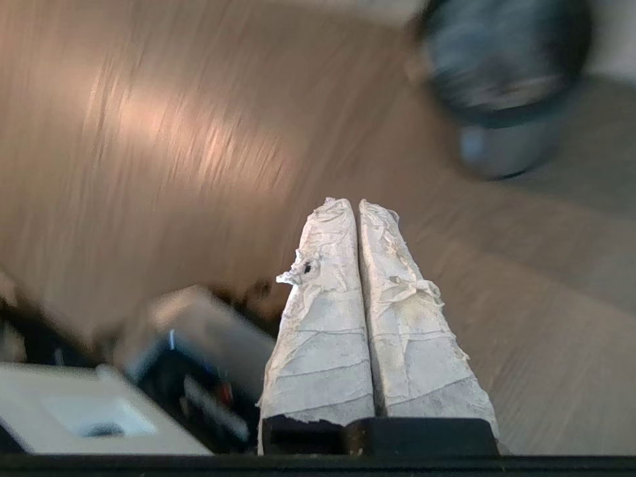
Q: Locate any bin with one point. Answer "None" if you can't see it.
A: (503, 79)
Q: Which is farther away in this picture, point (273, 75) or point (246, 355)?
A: Point (273, 75)
